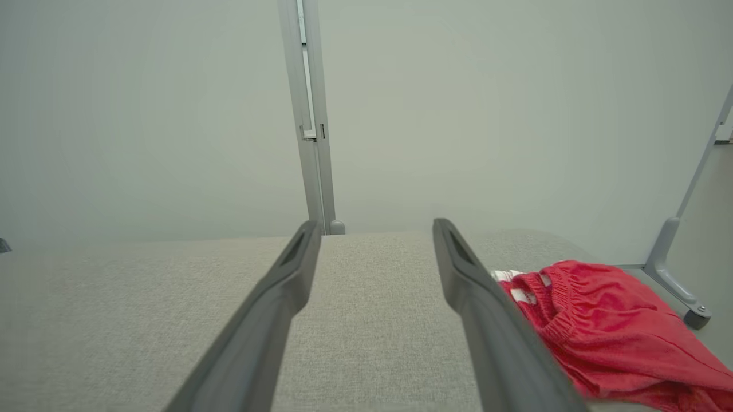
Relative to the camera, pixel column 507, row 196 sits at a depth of 69 centimetres.
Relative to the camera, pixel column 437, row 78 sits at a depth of 60 centimetres.
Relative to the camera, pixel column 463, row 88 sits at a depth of 61 centimetres.
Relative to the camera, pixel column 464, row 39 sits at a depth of 58 centimetres.
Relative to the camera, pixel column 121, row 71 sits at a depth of 58 centimetres.
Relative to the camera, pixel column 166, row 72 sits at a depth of 58 centimetres.
